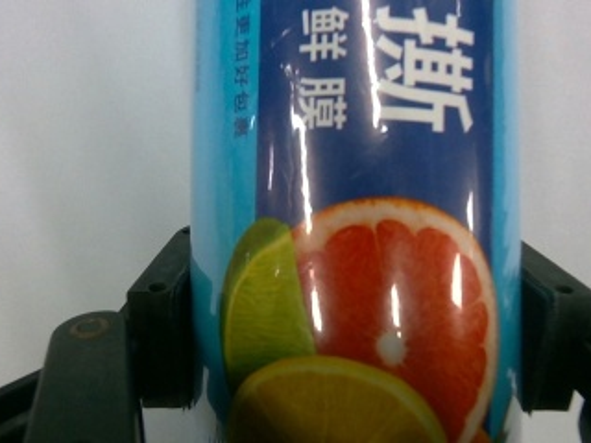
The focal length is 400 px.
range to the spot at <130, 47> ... 10 cm
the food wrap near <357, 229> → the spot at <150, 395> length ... 5 cm
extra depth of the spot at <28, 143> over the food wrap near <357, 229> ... 5 cm
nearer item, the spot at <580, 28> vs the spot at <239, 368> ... The spot at <239, 368>
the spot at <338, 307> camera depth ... 5 cm
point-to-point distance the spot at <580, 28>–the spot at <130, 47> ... 12 cm
